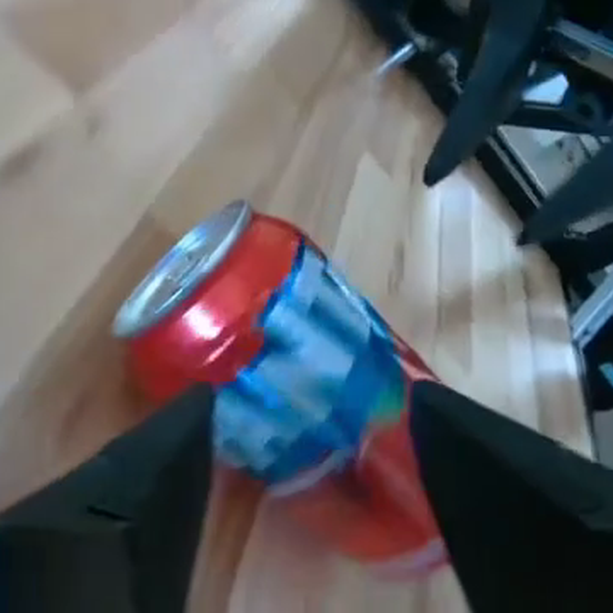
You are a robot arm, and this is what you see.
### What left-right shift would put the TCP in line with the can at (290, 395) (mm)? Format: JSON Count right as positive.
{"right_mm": -4}

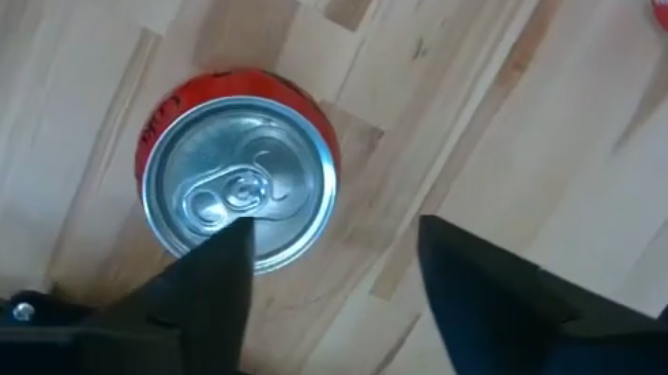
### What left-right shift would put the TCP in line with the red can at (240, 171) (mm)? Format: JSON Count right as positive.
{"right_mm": -27}

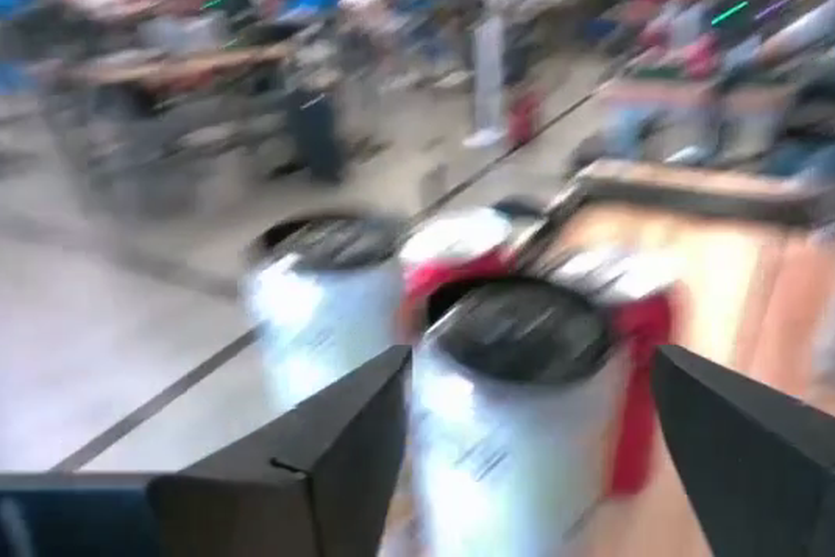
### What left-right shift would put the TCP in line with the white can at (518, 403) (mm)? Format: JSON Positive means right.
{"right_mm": -3}

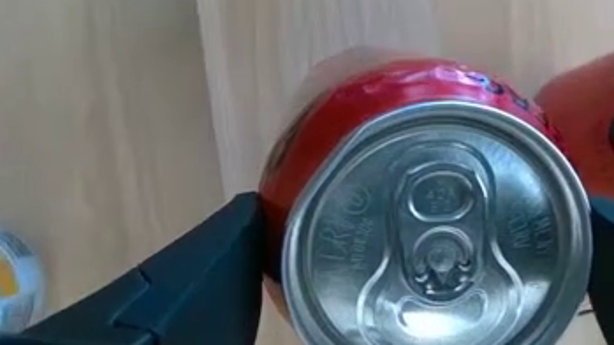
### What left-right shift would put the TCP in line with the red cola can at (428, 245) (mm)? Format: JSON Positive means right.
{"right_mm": -3}

